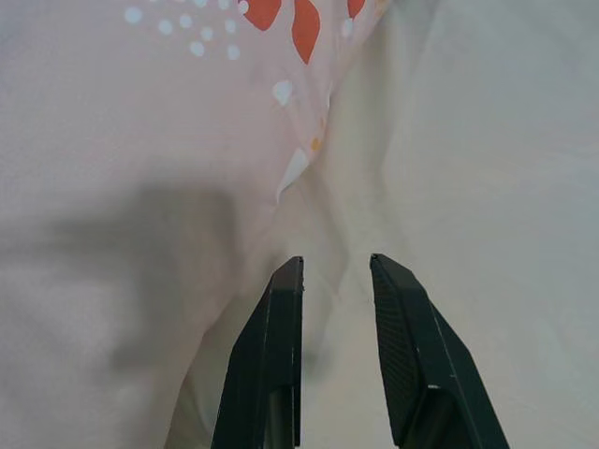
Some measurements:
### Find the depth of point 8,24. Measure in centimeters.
13 cm.

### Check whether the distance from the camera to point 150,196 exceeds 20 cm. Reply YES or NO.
NO.

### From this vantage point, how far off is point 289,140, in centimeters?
19 cm.

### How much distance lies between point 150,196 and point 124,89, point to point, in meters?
0.04 m.

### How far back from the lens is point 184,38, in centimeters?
15 cm.

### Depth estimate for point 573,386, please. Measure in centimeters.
21 cm.

